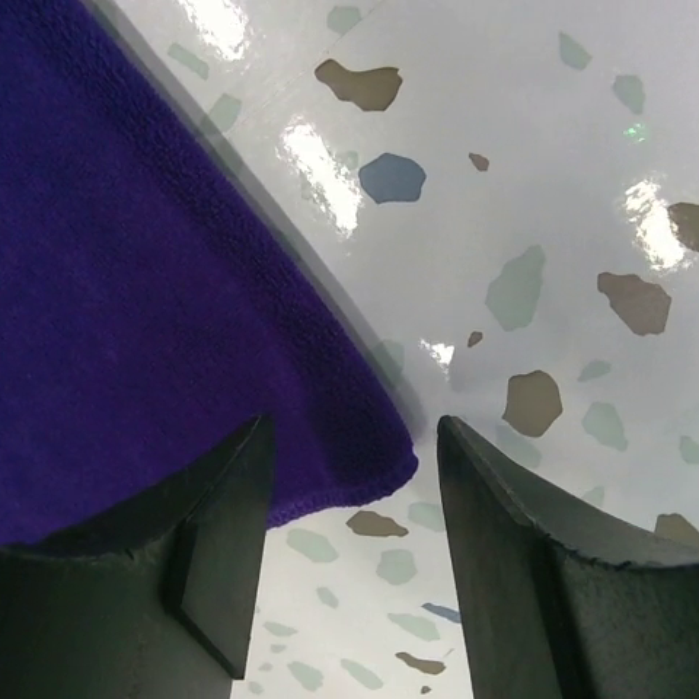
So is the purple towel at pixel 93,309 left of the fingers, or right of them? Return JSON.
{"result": "left"}

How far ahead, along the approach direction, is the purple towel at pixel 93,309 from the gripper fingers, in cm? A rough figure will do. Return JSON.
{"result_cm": 4}

